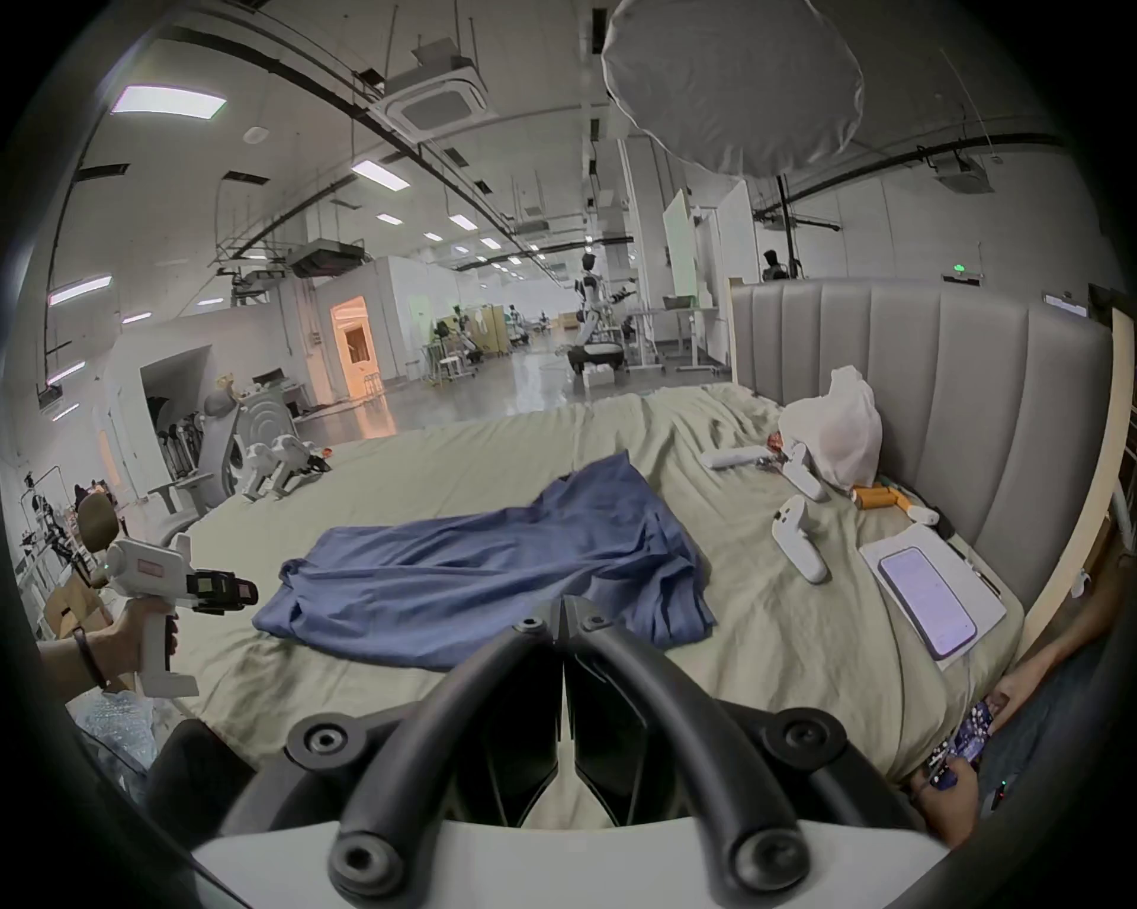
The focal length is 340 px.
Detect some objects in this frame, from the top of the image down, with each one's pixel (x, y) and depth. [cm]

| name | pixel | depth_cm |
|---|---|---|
| white plastic bag | [840, 429] | 41.9 |
| white robotic device | [295, 457] | 86.0 |
| white game controller | [795, 468] | 49.9 |
| white robotic device | [795, 468] | 49.9 |
| white game controller | [787, 531] | 37.1 |
| blue cloth | [427, 593] | 39.7 |

